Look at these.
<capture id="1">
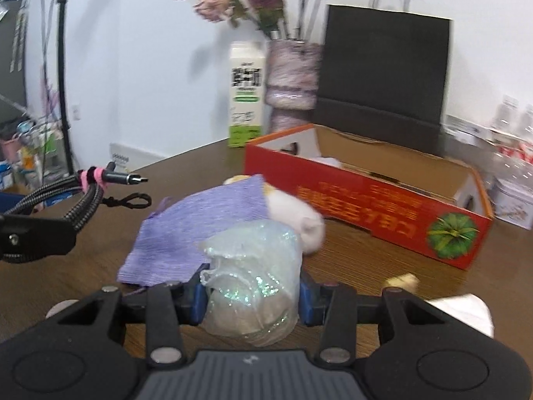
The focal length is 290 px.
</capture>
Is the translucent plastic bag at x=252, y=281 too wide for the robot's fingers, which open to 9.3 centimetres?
no

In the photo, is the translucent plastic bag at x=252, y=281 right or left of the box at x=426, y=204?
left

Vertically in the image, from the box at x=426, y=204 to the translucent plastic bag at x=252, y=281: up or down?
down

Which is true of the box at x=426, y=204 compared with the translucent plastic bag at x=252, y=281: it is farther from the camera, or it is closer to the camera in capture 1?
farther

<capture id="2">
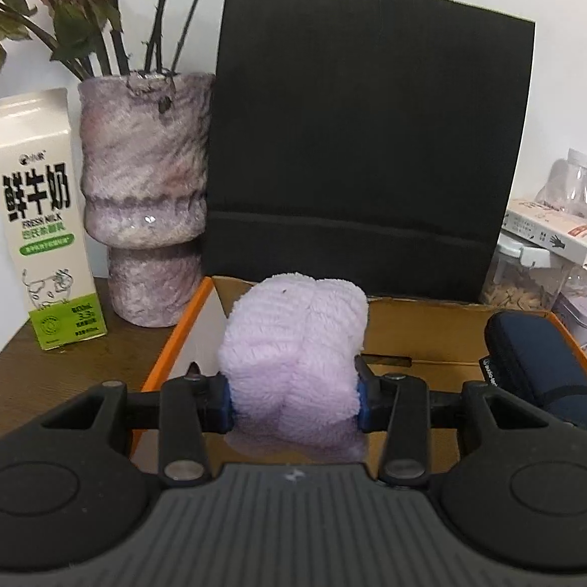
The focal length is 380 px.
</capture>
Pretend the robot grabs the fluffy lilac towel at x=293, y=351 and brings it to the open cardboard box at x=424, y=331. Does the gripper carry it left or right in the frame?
right

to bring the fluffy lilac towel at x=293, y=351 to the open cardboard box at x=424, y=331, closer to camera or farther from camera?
farther

